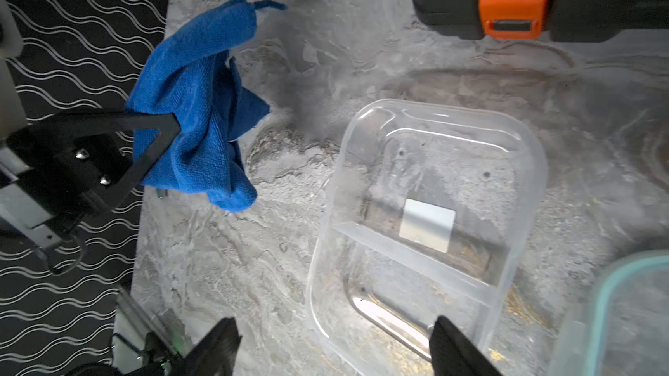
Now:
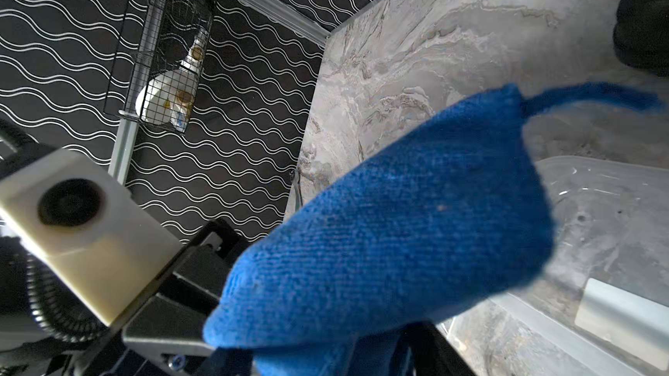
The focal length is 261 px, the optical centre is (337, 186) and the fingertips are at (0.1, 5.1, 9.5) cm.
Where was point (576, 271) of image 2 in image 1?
[399, 195]
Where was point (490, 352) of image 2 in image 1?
[347, 276]
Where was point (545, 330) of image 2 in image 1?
[380, 246]
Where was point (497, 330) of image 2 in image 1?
[351, 256]
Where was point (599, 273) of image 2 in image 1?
[412, 194]
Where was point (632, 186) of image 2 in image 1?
[429, 123]
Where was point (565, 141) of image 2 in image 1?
[390, 91]
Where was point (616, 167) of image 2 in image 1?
[418, 106]
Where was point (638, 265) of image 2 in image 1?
[432, 183]
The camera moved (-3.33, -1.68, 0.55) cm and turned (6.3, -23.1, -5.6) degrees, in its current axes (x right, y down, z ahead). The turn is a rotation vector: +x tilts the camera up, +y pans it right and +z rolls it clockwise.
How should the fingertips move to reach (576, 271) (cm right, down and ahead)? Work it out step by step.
Same point in image 1: (399, 195)
Lens distortion: small
Corrected for the turn = (399, 195) rotated by (-6.3, 23.1, 5.6) degrees = (528, 243)
Shift in x = 528 − 576 = -48 px
Pixels from centre = 528 − 337 = 191 px
Depth = (focal length × move right − pixels from centre × move ahead) ÷ shift = (261 × (-3.33) − 191 × 0.55) ÷ (-48) = (-869.13 − 105.05) ÷ (-48) = -974.18 ÷ (-48) = 20.3 cm
Right of the camera ≈ 18.7 cm
Down from the camera ≈ 6.1 cm
Offset = (right, down, depth) − fingertips = (18.7, 6.1, 20.3) − (0.1, 5.1, 9.5) = (18.6, 1.0, 10.8) cm
Between the fingers? no
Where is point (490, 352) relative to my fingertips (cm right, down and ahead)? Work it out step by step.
Same point in image 1: (347, 276)
Lens distortion: small
Corrected for the turn = (347, 276) rotated by (-6.3, 23.1, 5.6) degrees = (451, 327)
Shift in x = 451 − 490 = -39 px
Pixels from centre = 451 − 337 = 114 px
Depth = (focal length × move right − pixels from centre × move ahead) ÷ shift = (261 × (-3.33) − 114 × 0.55) ÷ (-39) = (-869.13 − 62.7) ÷ (-39) = -931.83 ÷ (-39) = 23.9 cm
Right of the camera ≈ 14.1 cm
Down from the camera ≈ 14.2 cm
Offset = (right, down, depth) − fingertips = (14.1, 14.2, 23.9) − (0.1, 5.1, 9.5) = (14.0, 9.1, 14.4) cm
Between the fingers? no
